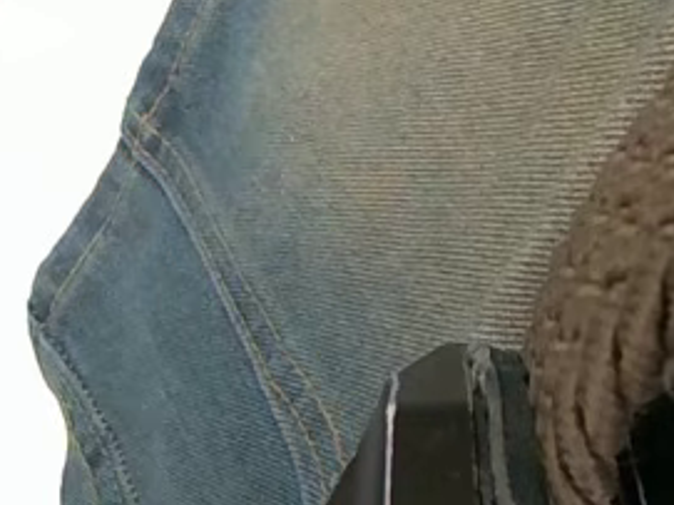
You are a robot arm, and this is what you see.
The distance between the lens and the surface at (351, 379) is 145 mm.
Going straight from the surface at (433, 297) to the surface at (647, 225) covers 75 mm.
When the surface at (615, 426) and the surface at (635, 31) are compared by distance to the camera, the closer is the surface at (615, 426).
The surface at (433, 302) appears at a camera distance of 135 mm.
